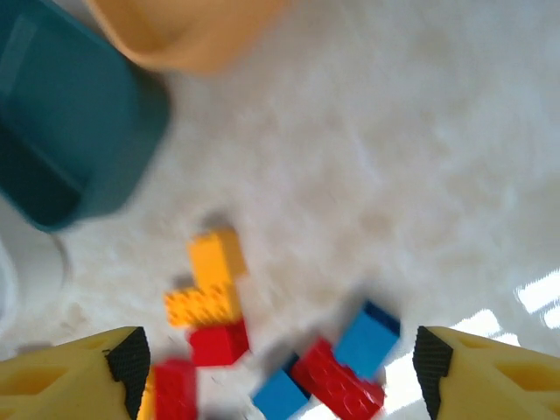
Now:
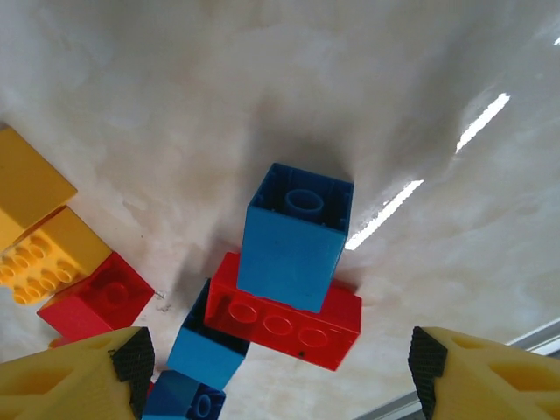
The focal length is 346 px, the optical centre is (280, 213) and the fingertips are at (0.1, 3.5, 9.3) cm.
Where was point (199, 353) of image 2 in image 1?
[280, 391]
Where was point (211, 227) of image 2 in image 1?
[314, 321]
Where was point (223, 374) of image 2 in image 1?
[287, 411]
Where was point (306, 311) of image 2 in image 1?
[357, 383]
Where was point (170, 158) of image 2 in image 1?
[312, 276]
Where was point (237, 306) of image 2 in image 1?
[316, 368]
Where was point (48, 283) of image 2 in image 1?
[202, 316]
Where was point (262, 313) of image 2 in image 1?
[330, 376]
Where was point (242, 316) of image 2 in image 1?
[317, 375]
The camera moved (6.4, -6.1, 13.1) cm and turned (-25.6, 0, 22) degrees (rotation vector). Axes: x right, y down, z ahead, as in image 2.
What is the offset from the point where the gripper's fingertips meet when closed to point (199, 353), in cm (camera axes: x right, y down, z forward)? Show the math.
In image 1: (280, 391)
Lens distortion: small
Without the rotation = (280, 391) rotated by (25.6, 0, -22) degrees = (312, 215)
Shift in y = 215 - 353 = -138 px
Pixels from centre = 215 - 213 = 2 px
Depth = (focal length × move down - pixels from centre × move ahead) / shift = (346 × (-6.1) - 2 × 13.1) / (-138) = (-2110.6 - 26.2) / (-138) = -2136.8 / (-138) = 15.5 cm
Right of the camera = (x - centre x) × depth / focal length = (199 - 280) × 15.5 / 346 = -3.6 cm
Down from the camera = (y - centre y) × depth / focal length = (353 - 213) × 15.5 / 346 = 6.3 cm
Offset = (right, down, depth) - fingertips = (-3.6, 6.3, 15.5) - (0.1, 3.5, 9.3) = (-3.7, 2.8, 6.2) cm
Between the fingers? no
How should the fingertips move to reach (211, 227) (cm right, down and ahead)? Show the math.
In image 1: (314, 321)
Lens distortion: small
Without the rotation = (314, 321) rotated by (25.6, 0, -22) degrees = (321, 146)
Shift in x = 321 - 211 = 110 px
Pixels from centre = 321 - 280 = 41 px
Depth = (focal length × move right - pixels from centre × move ahead) / shift = (346 × 6.4 - 41 × 13.1) / 110 = (2214.4 - 537.1) / 110 = 1677.3 / 110 = 15.2 cm
Right of the camera = (x - centre x) × depth / focal length = (211 - 280) × 15.2 / 346 = -3.0 cm
Down from the camera = (y - centre y) × depth / focal length = (227 - 213) × 15.2 / 346 = 0.6 cm
Offset = (right, down, depth) - fingertips = (-3.0, 0.6, 15.2) - (0.1, 3.5, 9.3) = (-3.1, -2.9, 5.9) cm
Between the fingers? no
